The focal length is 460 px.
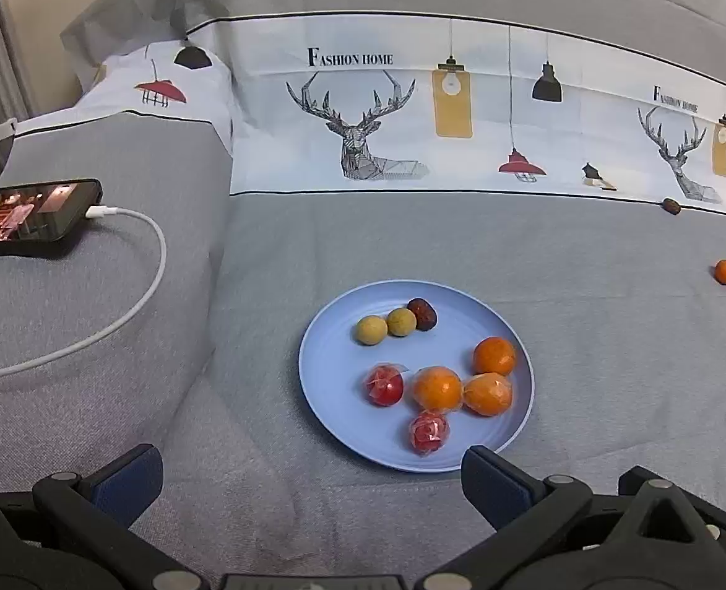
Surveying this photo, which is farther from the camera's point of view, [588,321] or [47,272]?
[588,321]

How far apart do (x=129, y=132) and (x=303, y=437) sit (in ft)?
1.095

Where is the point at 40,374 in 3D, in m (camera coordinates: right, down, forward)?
(-0.173, 0.040, 0.201)

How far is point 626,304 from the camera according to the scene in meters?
0.473

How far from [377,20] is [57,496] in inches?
27.34

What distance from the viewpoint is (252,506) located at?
0.265 m

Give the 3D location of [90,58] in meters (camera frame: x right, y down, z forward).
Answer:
(-0.448, -0.421, 0.610)

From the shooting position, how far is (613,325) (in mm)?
450

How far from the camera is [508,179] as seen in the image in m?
0.644

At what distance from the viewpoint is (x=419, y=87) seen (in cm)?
65.3

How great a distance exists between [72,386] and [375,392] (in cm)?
22.2

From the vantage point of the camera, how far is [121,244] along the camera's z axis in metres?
0.285

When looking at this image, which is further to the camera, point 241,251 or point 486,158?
point 486,158

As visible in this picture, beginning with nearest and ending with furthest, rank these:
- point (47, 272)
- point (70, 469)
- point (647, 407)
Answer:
point (70, 469) < point (47, 272) < point (647, 407)

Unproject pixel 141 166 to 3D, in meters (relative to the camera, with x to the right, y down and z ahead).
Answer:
(-0.192, -0.118, 0.364)

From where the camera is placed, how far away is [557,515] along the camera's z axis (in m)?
0.078

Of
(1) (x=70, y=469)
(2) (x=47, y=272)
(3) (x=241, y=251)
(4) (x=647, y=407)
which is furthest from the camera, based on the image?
(3) (x=241, y=251)

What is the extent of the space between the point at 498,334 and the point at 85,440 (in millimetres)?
345

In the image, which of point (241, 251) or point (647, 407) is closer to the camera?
point (647, 407)

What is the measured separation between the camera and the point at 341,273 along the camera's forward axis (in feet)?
1.580

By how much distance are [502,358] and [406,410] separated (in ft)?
0.310

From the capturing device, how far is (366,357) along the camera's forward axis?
0.397 m

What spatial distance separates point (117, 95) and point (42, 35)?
1.794ft
